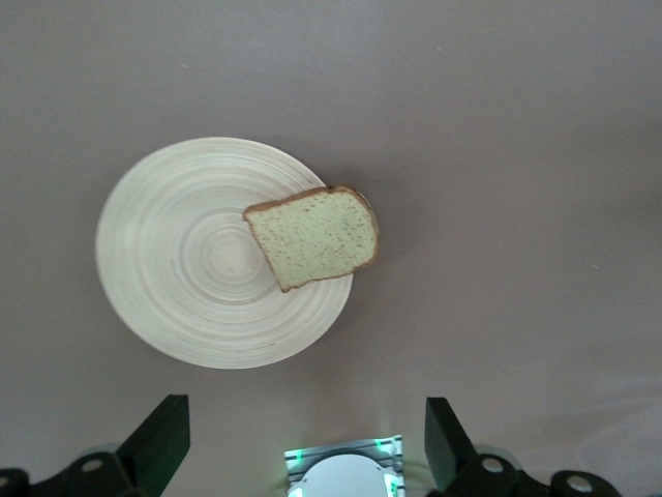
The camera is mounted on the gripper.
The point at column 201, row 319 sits 21 in from the camera.
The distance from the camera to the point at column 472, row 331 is 24 in.
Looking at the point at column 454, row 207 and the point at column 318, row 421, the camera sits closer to the point at column 454, row 207.
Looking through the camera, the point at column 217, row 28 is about 16 in away.
